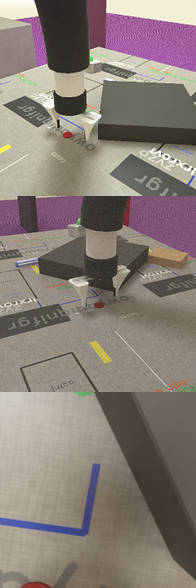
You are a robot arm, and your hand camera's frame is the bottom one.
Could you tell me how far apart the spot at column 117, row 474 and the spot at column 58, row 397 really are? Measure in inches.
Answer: ~1.6 inches.
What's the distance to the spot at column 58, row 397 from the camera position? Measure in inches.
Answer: ~4.6 inches.
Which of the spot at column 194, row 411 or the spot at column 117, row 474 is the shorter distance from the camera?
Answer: The spot at column 194, row 411.
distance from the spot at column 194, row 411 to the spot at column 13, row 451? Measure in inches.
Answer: ~2.8 inches.
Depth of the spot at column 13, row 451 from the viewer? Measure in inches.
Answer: ~4.6 inches.
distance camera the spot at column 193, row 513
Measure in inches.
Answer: ~3.5 inches.
